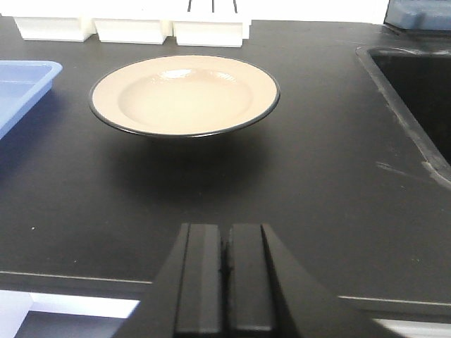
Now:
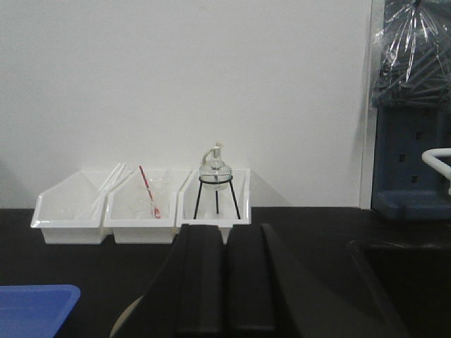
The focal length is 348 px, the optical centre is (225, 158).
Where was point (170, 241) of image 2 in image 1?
[161, 42]
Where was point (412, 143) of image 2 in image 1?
out of view
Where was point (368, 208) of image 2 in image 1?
[380, 23]
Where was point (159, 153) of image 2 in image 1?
out of view
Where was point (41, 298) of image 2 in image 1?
[19, 73]
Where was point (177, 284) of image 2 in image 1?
on the gripper
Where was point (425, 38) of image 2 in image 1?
out of view
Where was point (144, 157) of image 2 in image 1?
out of view
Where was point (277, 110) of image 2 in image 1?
out of view
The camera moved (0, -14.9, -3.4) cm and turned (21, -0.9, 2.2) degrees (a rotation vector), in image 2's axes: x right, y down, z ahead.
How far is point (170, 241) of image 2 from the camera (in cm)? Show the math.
In image 1: (161, 42)
Lens distortion: small
With the camera's turn undone = (161, 42) rotated by (-21, 0.9, -2.2) degrees = (168, 176)
Shift in y = 176 - 241 = -65 px
Pixels from centre = 176 - 158 = 18 px
Depth = (focal length * move down - pixels from centre * move ahead) / shift = (348 * (-14.9) - 18 * (-3.4)) / (-65) = (-5185.2 - (-61.2)) / (-65) = -5124 / (-65) = 78.8 cm
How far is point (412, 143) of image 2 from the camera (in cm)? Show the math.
In image 1: out of view, so can't triangulate
Depth ≈ 86.9 cm
